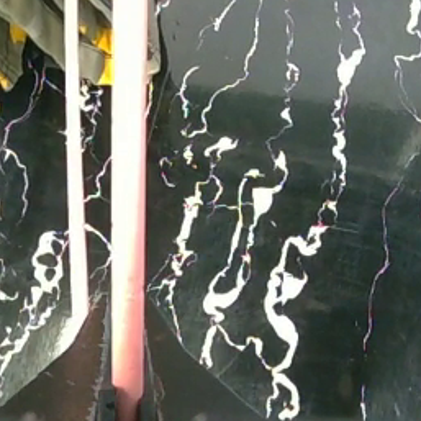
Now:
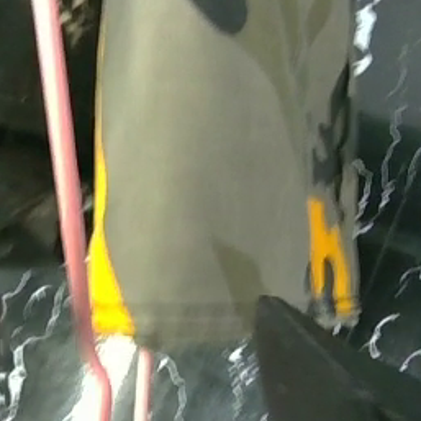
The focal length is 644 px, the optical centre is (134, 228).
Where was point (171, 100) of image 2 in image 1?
out of view
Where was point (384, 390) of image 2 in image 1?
on the gripper
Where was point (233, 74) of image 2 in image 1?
out of view
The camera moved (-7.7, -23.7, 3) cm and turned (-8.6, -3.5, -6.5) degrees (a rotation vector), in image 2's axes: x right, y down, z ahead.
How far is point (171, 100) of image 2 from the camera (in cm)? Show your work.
Same point in image 1: out of view, so can't triangulate
Depth ≈ 21.1 cm
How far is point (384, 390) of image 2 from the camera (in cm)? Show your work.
Same point in image 1: it moves with the camera, so can't triangulate
Depth ≈ 8.9 cm
